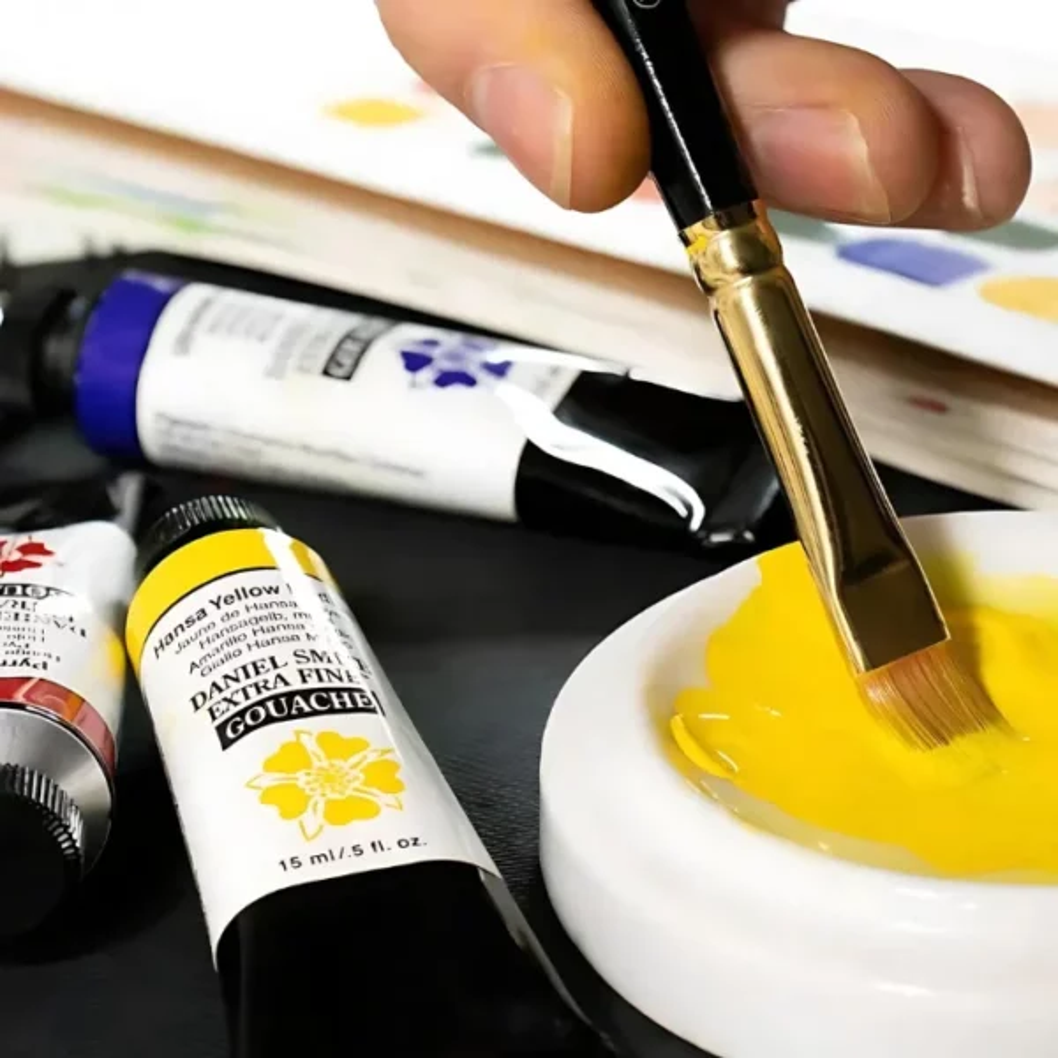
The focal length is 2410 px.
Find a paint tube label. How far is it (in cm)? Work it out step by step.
Pixel: (341, 401)
Edge pixels: (140, 376), (549, 415)
Size in pixels = √((549 − 140)² + (415 − 376)²) = 411 px
Actual size ≈ 4.9 cm
Distance from the camera = focal length × actual size / size in pixels = 2410 × 4.9 / 411 = 28.7 cm
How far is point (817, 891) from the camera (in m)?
0.204
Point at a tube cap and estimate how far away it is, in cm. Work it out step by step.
Pixel: (198, 526)
Edge pixels: (140, 547), (256, 505)
Size in pixels = √((256 − 140)² + (547 − 505)²) = 123 px
Actual size ≈ 1.3 cm
Distance from the camera = focal length × actual size / size in pixels = 2410 × 1.3 / 123 = 25.5 cm
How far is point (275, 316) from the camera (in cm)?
30.0
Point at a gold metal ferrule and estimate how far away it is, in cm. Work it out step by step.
Pixel: (813, 443)
Edge pixels: (718, 214), (901, 655)
Size in pixels = √((901 − 718)² + (655 − 214)²) = 477 px
Actual size ≈ 4.4 cm
Distance from the camera = focal length × actual size / size in pixels = 2410 × 4.4 / 477 = 22.2 cm
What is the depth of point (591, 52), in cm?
21.6
